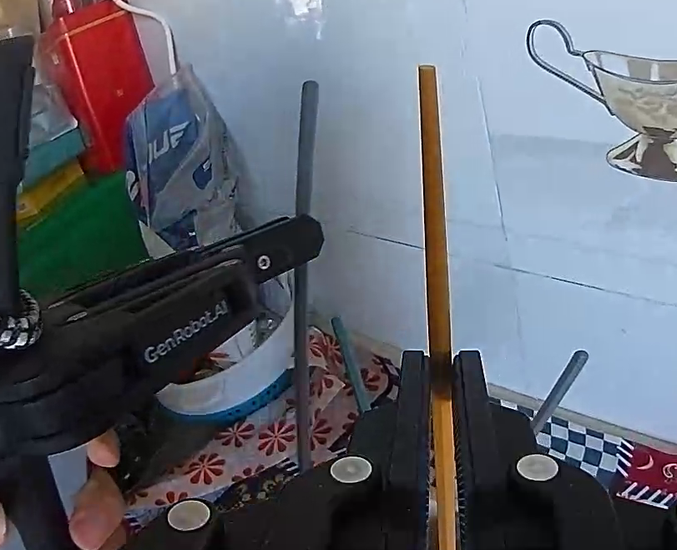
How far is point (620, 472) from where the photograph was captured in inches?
12.93

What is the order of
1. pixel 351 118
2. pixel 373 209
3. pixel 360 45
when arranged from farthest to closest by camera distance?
pixel 373 209 → pixel 351 118 → pixel 360 45

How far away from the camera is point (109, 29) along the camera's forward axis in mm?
489

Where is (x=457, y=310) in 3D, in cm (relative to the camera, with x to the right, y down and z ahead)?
(9.2, 2.8, 39.0)

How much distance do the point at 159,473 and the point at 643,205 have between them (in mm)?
462

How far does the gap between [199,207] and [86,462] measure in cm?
26.9

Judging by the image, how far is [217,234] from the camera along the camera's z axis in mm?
414

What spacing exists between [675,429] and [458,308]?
18.8 cm

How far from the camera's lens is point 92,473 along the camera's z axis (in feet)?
0.467

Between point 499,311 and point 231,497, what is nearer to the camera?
point 499,311

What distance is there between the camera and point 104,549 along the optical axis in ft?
0.459

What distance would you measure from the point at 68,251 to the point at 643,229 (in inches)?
21.10

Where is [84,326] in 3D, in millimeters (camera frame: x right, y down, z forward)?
(-62, 13, 113)

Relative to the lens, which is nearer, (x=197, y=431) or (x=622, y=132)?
(x=622, y=132)

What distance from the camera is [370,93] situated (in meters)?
0.320

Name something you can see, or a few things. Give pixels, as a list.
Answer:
- orange chopstick (435, 224)

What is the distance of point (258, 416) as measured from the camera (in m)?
0.500

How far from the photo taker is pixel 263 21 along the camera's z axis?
0.353m
